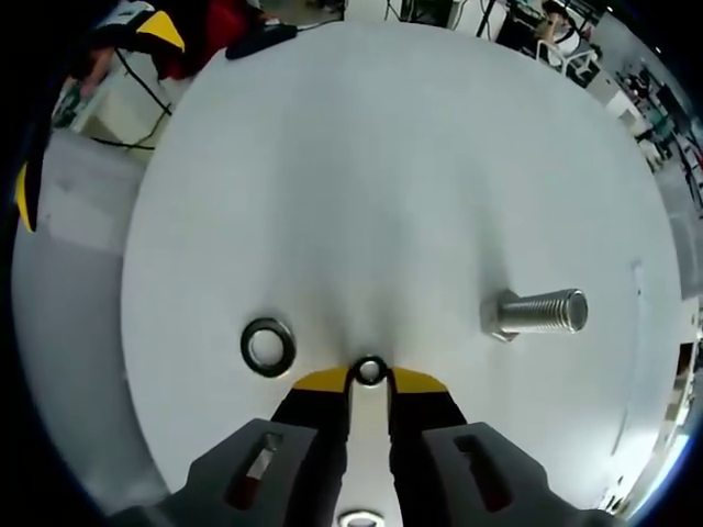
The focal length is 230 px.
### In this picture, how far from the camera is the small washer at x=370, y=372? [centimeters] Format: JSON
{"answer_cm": 12.1}

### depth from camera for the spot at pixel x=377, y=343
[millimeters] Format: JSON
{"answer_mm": 126}

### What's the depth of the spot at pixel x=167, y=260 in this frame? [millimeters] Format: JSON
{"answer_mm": 134}

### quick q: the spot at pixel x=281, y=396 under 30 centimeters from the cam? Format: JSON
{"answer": true}

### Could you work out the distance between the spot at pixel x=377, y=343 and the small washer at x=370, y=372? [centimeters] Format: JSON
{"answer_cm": 1.8}

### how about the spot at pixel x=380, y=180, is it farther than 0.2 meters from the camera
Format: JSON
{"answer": false}

